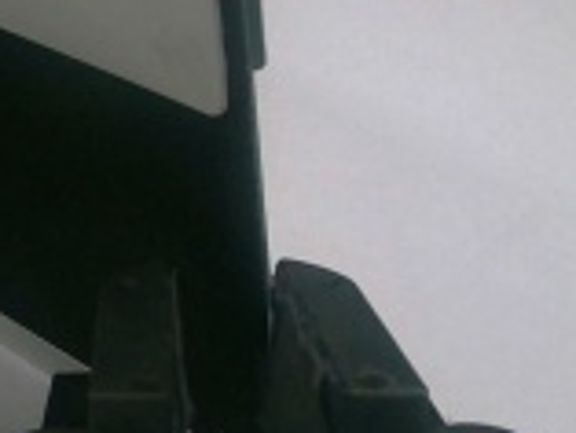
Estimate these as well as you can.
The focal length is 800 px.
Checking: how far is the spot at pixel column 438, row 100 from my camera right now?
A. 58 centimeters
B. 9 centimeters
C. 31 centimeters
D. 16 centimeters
C

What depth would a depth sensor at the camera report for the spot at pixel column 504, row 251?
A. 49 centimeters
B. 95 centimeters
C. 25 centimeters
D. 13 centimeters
C

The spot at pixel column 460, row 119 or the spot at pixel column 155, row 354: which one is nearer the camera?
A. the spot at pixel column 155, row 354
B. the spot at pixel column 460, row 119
A

